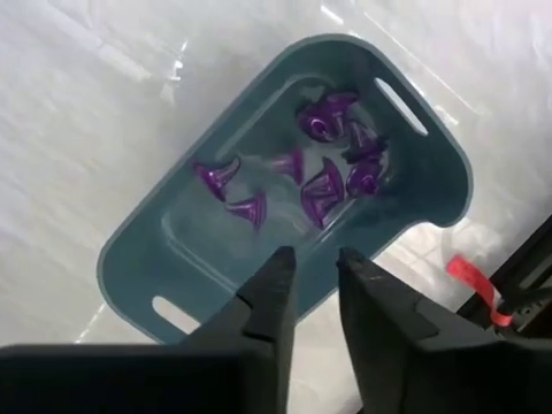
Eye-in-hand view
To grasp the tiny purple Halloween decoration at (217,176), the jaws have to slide left.
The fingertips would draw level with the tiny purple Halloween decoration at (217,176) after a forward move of 102 mm.
